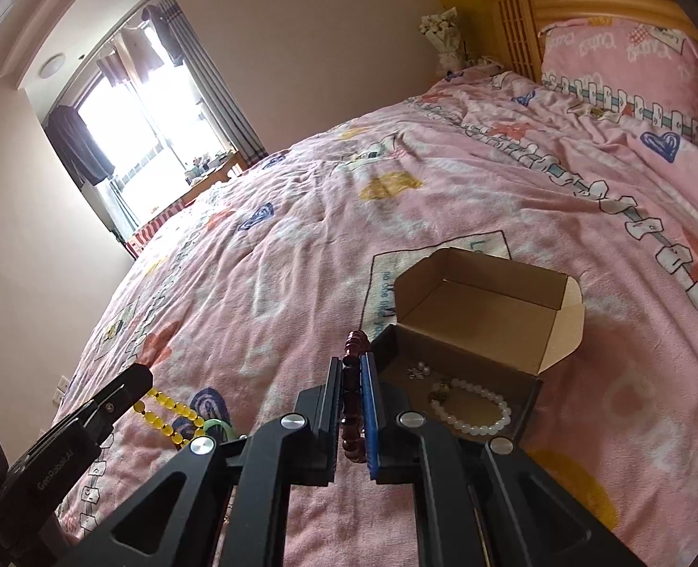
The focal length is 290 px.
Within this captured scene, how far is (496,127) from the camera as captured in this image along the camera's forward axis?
23.11 inches

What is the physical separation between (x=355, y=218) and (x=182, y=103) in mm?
2568

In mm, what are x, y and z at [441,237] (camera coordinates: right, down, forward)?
(126, -62, 379)

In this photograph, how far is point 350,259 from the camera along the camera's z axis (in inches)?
16.83

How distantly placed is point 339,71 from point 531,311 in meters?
1.799

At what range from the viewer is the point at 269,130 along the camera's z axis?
5.583ft

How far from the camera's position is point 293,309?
1.278 ft

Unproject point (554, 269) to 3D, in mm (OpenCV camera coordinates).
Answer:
(228, -16, 266)

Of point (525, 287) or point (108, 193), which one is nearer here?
point (525, 287)

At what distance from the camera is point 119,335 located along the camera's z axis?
0.614 m

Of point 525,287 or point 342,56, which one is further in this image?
point 342,56

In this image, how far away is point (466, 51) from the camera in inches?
45.11

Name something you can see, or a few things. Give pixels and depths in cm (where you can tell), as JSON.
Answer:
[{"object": "dark red bead bracelet", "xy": [352, 400]}, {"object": "open cardboard box", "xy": [559, 305], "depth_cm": 23.7}, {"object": "white bead bracelet", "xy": [476, 402]}]

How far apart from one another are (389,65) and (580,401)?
1.880 meters

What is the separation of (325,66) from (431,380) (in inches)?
72.96

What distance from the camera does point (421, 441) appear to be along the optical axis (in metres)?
0.067

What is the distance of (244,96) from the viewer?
4.993 feet

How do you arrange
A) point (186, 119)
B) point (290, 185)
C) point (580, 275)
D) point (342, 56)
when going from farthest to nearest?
1. point (186, 119)
2. point (342, 56)
3. point (290, 185)
4. point (580, 275)
